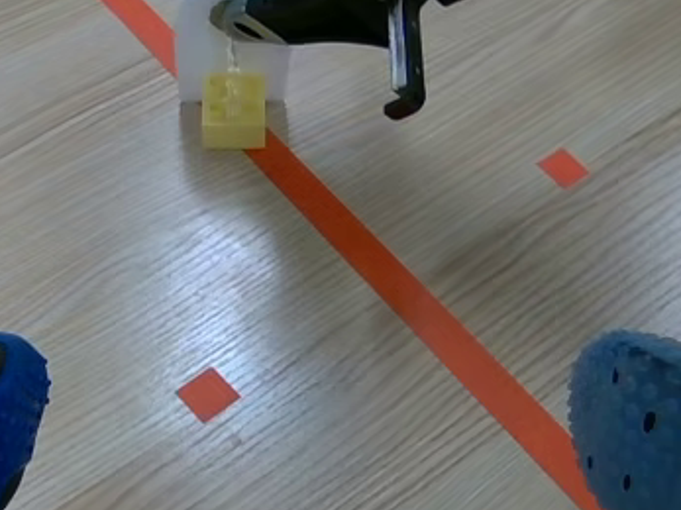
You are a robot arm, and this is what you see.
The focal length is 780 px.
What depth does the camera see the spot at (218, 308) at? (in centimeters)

About 34.3 centimeters from the camera.

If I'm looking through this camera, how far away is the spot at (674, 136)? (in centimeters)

Somewhere near 42.2 centimeters.

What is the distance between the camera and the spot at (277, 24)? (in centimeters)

Roughly 33.8 centimeters from the viewpoint.

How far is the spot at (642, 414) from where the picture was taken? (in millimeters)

104 millimeters, roughly.

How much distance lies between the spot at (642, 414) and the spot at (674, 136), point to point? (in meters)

Straight line: 0.352 meters.

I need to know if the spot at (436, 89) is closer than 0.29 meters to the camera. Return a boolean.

False

